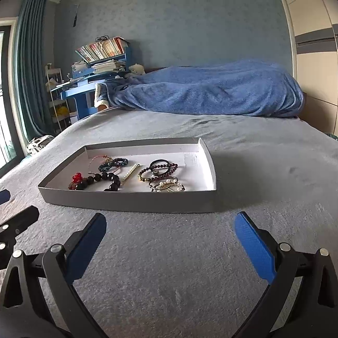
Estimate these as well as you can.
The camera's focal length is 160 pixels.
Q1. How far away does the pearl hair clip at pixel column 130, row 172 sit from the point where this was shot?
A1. 29.6 cm.

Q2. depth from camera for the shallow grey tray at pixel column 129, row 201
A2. That's 19.7 cm.

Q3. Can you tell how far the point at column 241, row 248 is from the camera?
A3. I'd say 14.6 cm.

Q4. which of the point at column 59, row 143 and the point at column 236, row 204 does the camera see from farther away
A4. The point at column 59, row 143 sits farther back.

